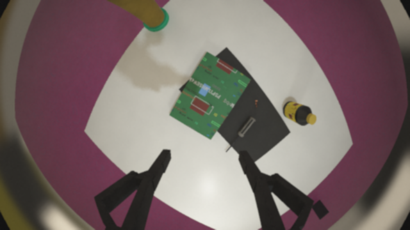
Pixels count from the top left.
Operator: How far is the screwdriver @ (x=244, y=129) from the bottle @ (x=298, y=113)?
Robot: approximately 18.2 centimeters
Operator: What's the depth of the screwdriver @ (x=244, y=129) in this frame?
Robot: approximately 44.3 centimeters
Operator: Guess how far point (x=199, y=32) is from the lens.
Robot: approximately 39.6 centimeters
Operator: Tell me the distance between point (x=77, y=170) and the book @ (x=212, y=90).
Robot: approximately 243.5 centimeters
Operator: From where this photo was taken, how far away is the book @ (x=212, y=90)?
Robot: approximately 42.1 centimeters
Operator: Can you tell how much farther the camera is from point (x=307, y=26) than from the bottle @ (x=298, y=113)?
Robot: approximately 55.9 centimeters
